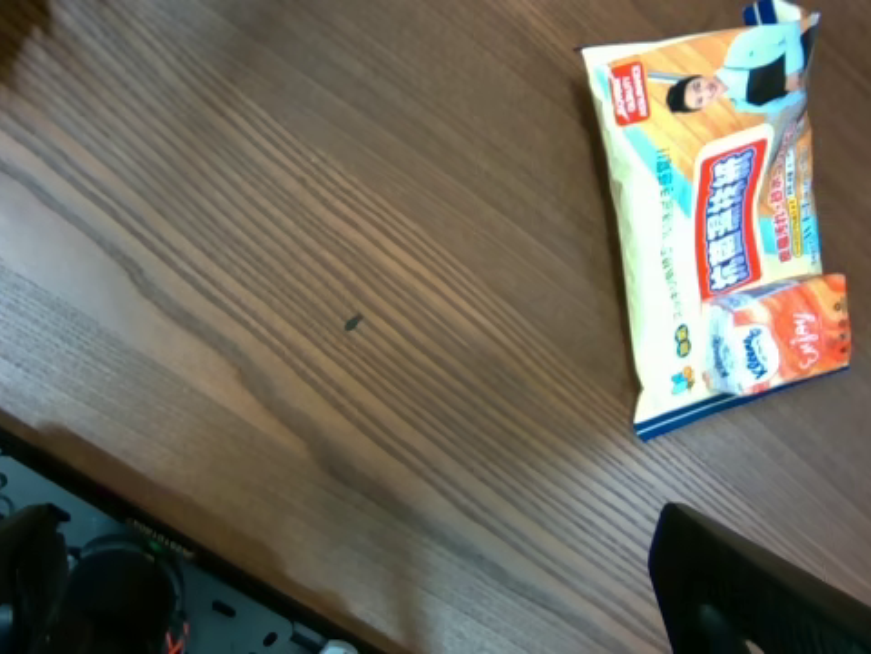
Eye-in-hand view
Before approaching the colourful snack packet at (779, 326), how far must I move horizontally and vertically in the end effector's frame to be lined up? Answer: Right by 0.227 m, down by 0.065 m
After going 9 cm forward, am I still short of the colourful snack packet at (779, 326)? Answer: Yes
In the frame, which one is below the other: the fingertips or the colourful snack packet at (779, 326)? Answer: The fingertips
